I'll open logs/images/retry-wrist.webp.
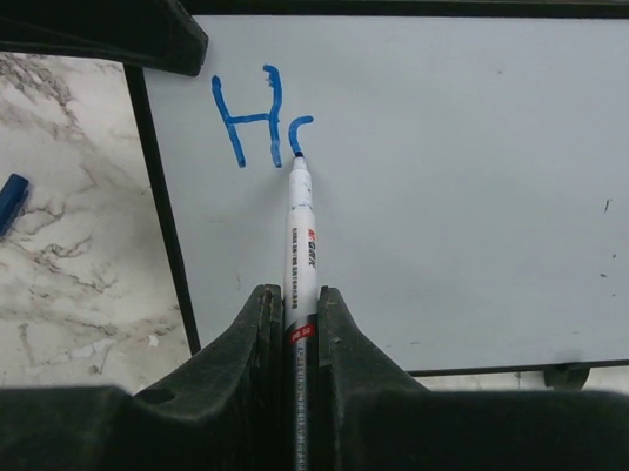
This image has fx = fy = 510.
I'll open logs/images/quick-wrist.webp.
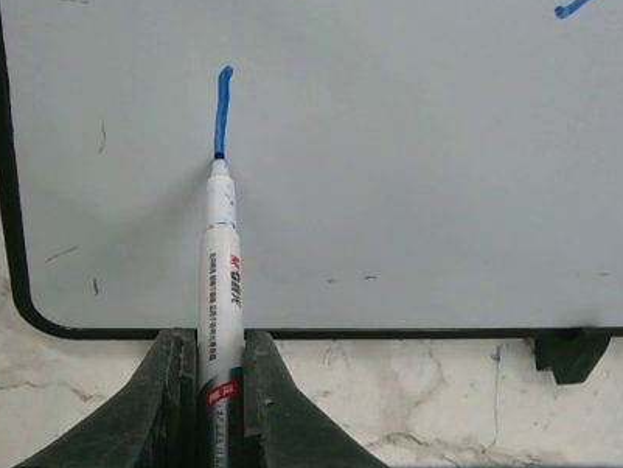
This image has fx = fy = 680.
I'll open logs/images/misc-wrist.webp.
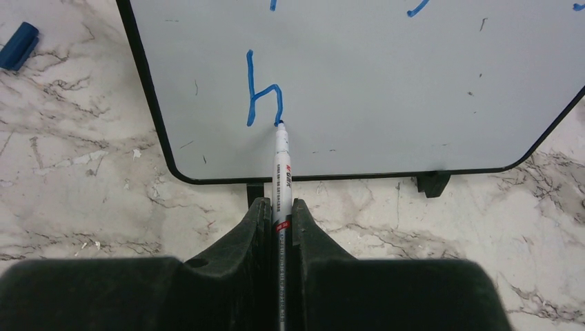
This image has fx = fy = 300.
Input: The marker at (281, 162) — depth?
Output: Measured from the camera, the marker at (281, 162) is 6.3 in away.
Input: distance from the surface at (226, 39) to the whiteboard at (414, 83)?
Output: The Euclidean distance from the surface at (226, 39) to the whiteboard at (414, 83) measures 4.7 in.
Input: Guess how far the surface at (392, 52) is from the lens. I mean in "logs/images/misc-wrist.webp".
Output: The surface at (392, 52) lies at roughly 6.8 in from the camera.
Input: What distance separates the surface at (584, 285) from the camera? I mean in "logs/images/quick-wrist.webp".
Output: The distance from the camera to the surface at (584, 285) comes out to 10.2 in.
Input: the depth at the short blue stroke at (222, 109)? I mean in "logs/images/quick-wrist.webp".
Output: The short blue stroke at (222, 109) lies at roughly 7.1 in from the camera.
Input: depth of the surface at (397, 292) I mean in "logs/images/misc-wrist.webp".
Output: Looking through the camera, the surface at (397, 292) is about 1.2 in away.
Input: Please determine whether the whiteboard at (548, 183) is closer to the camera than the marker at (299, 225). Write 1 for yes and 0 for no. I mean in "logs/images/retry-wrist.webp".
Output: 0
